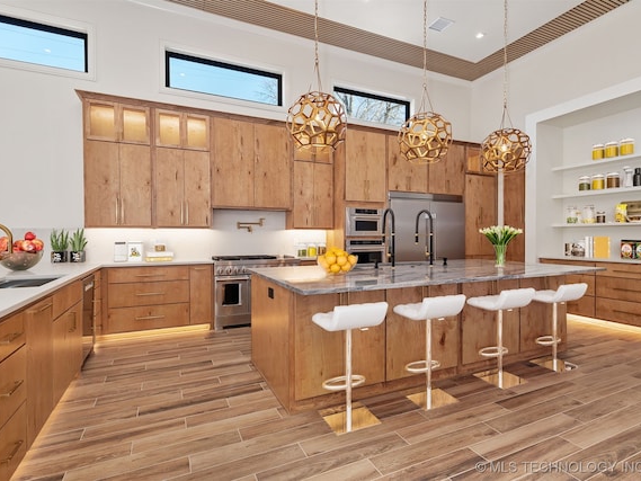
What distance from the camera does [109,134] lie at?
169 inches

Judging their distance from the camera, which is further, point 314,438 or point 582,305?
point 582,305

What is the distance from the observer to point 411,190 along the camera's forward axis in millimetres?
5834

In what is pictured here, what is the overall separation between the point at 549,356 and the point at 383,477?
259 centimetres

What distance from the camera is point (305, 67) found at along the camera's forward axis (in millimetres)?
5656

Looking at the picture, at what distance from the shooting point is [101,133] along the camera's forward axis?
430 centimetres

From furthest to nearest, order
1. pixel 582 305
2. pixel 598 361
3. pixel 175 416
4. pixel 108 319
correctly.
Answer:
pixel 582 305
pixel 108 319
pixel 598 361
pixel 175 416

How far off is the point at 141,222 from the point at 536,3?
5.66m

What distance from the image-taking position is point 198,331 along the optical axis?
454cm

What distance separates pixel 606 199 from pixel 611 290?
4.52 ft

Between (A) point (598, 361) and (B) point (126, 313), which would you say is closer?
(A) point (598, 361)

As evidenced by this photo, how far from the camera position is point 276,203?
5.11m

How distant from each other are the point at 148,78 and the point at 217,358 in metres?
3.72

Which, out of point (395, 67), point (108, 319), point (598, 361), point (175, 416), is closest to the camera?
point (175, 416)

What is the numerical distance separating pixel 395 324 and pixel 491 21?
4.63 meters

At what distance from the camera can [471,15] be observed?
15.7ft

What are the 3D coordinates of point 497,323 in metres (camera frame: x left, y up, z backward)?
(-1.56, -0.73, -3.16)

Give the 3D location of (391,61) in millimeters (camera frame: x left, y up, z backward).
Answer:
(-1239, 3129, -6272)

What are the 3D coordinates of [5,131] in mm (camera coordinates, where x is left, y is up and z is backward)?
(3576, 1239, -4075)

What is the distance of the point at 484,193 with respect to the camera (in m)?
6.38

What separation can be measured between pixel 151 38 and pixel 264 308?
13.4ft

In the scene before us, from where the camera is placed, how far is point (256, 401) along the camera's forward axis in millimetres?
2592
